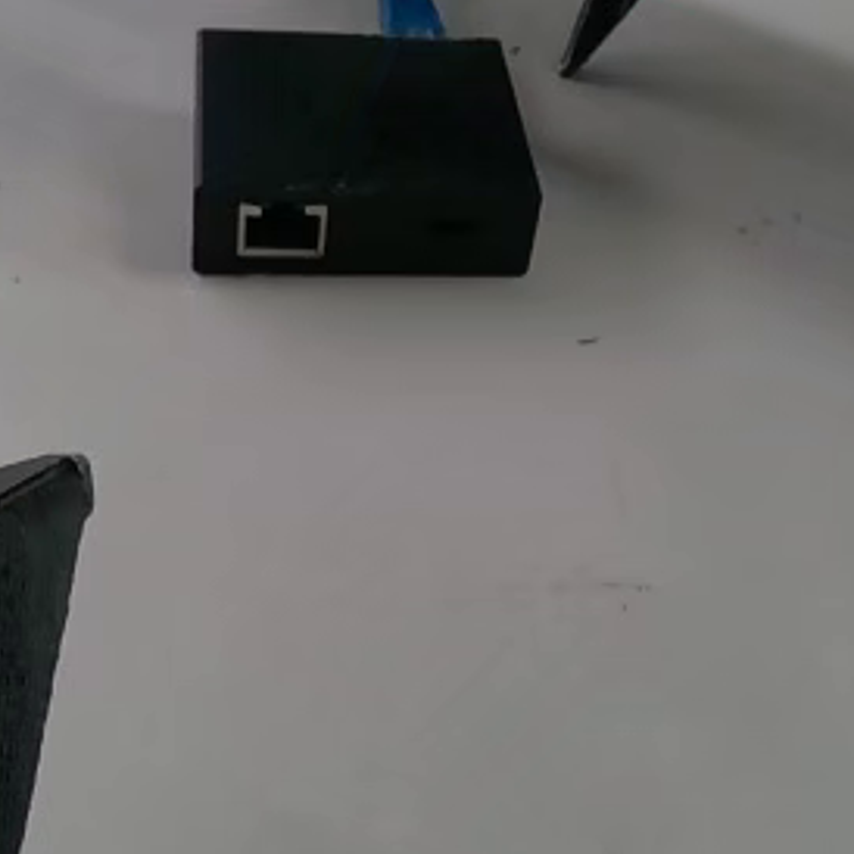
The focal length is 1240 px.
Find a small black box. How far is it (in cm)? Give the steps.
Location: (350, 154)
Opposite edges: (198, 152), (531, 156)
Span in pixels = sqrt((531 - 198)^2 + (156 - 152)^2) = 333 px
Real span: about 5.4 cm
Depth = focal length * real span / span in pixels = 1240 * 5.4 / 333 = 20.1 cm
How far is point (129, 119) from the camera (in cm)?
21.8
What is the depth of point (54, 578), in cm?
9.4
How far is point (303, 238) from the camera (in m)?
0.20
